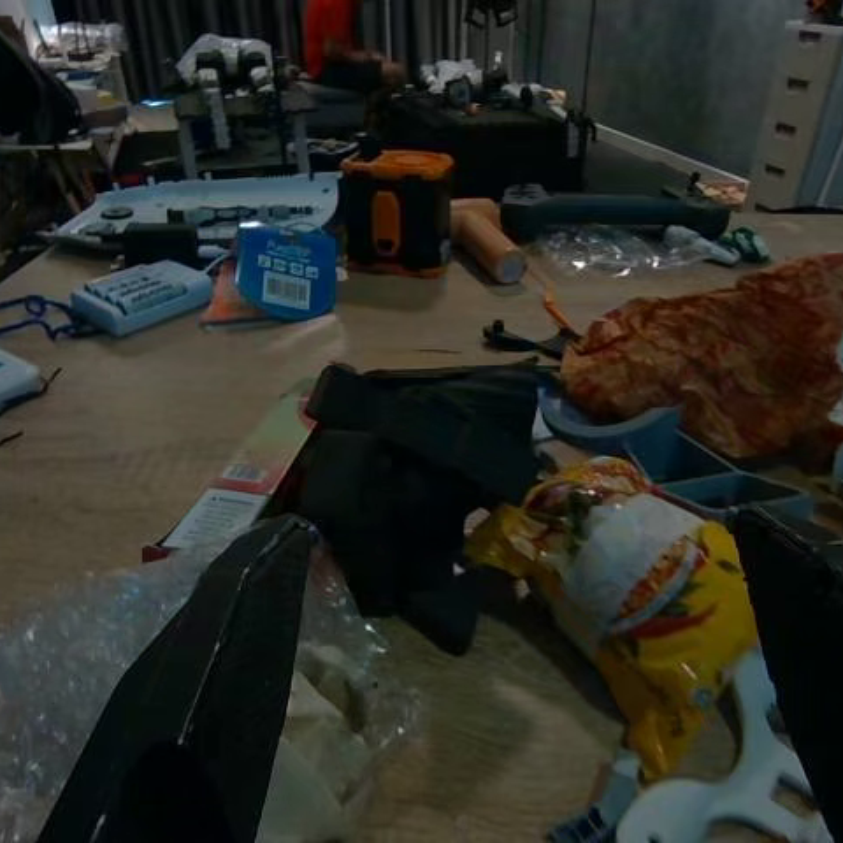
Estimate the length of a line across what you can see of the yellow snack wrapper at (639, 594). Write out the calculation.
True size ≈ 9.3 cm
Opposite edges: (546, 480), (719, 693)
Apparent size = √((719 − 546)² + (693 − 480)²) = 274 px
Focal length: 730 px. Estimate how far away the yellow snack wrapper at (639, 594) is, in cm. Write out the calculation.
Distance = focal length × true size / apparent size = 730 × 9.3 / 274 = 24.8 cm
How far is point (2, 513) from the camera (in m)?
0.336
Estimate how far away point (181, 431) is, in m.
0.397
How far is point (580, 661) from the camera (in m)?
0.270
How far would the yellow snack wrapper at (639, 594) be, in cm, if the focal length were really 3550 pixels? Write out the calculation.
Distance = focal length × true size / apparent size = 3550 × 9.3 / 274 = 120.5 cm
